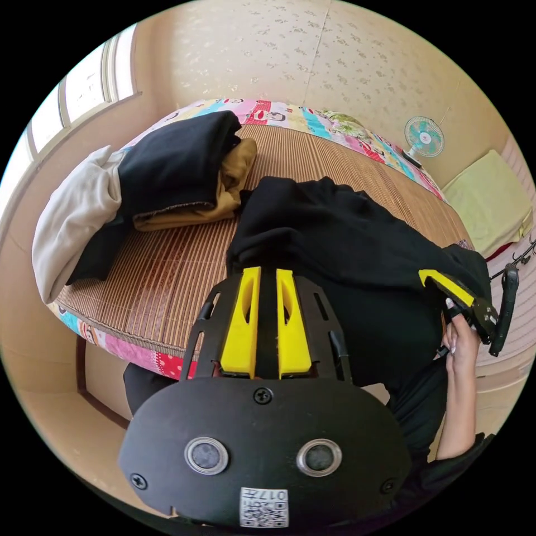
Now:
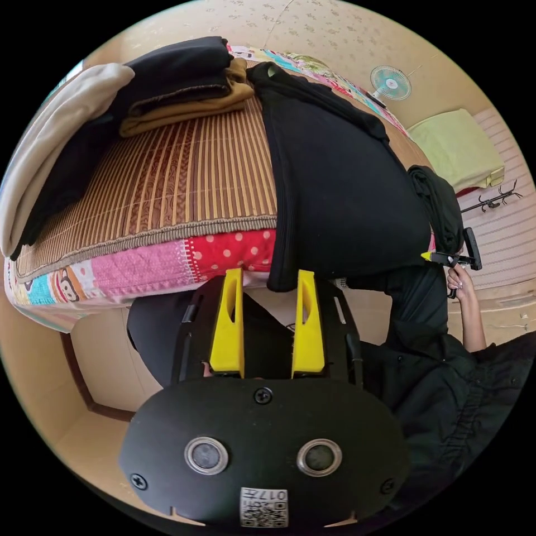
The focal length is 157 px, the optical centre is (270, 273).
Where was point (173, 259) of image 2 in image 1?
[150, 359]
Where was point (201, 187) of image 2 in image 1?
[173, 315]
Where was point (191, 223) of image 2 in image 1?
[161, 343]
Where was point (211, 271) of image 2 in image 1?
[171, 374]
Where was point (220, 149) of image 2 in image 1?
[196, 275]
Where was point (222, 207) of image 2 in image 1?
[181, 338]
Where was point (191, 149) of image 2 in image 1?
[176, 269]
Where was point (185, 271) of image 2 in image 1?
[157, 368]
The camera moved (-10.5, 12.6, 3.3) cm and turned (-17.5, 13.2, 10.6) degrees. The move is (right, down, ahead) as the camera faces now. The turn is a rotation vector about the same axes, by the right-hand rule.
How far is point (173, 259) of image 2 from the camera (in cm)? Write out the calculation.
Match in image 1: (150, 359)
Lens distortion: too large to triangulate
Depth by eye ~ 13.6 cm
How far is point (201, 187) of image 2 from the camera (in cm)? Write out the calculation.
Match in image 1: (173, 315)
Lens distortion: too large to triangulate
Depth by eye ~ 14.6 cm
